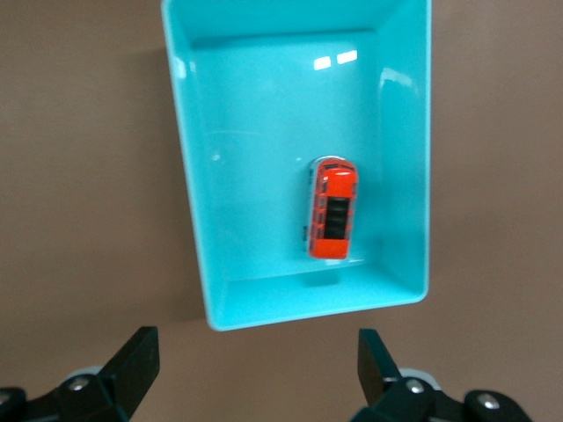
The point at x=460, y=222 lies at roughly 47.4 cm from the camera.
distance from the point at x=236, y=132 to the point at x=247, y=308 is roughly 20.6 cm
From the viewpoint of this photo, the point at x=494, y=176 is 46.7 cm away.
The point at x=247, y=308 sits 38.5 cm from the camera.
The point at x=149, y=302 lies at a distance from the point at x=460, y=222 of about 43.4 cm.
